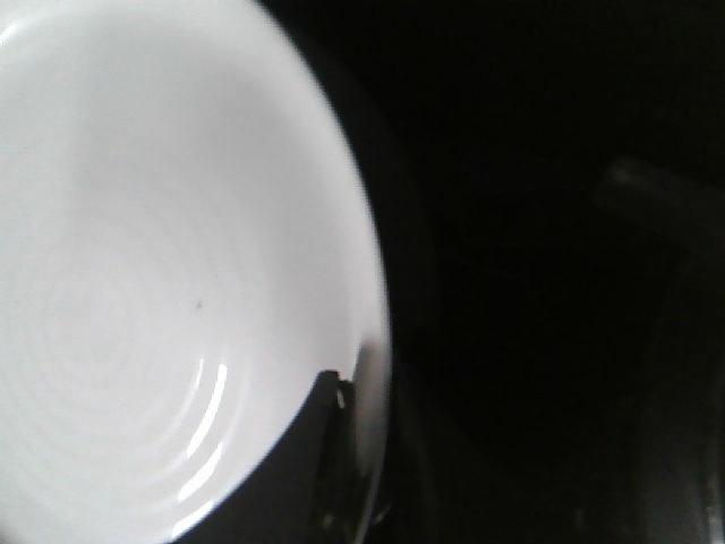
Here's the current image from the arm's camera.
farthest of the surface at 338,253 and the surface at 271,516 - the surface at 338,253
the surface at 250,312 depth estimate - 14 cm
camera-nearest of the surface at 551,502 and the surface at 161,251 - the surface at 551,502
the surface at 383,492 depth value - 10 cm
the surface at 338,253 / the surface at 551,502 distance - 7 cm
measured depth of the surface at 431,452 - 8 cm
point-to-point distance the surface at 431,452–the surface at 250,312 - 7 cm
